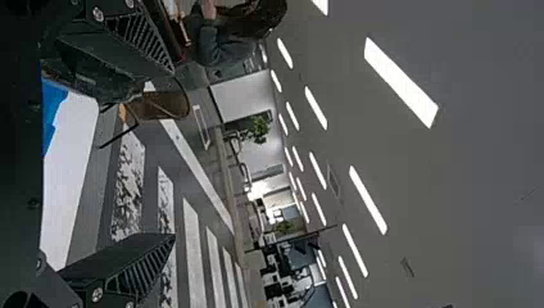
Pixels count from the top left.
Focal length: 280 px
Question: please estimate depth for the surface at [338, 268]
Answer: 8.64 m

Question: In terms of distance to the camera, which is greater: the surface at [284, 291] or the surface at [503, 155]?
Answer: The surface at [284, 291]

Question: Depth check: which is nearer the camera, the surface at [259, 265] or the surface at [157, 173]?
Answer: The surface at [157, 173]

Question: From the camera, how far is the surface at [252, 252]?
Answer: 6.81 m

